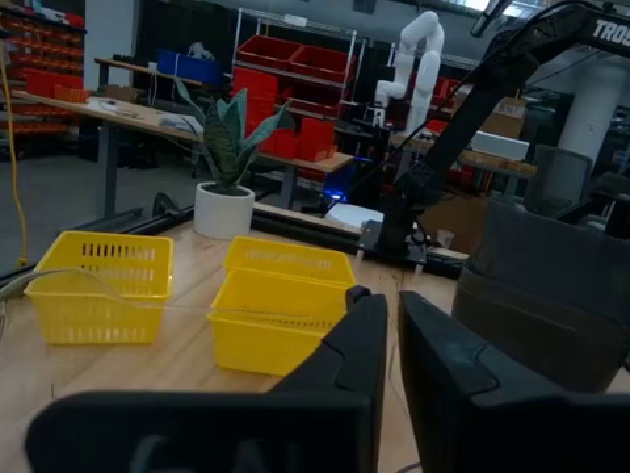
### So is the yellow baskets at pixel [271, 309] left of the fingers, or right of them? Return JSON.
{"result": "left"}

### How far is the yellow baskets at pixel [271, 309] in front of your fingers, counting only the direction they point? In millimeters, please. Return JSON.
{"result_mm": 347}

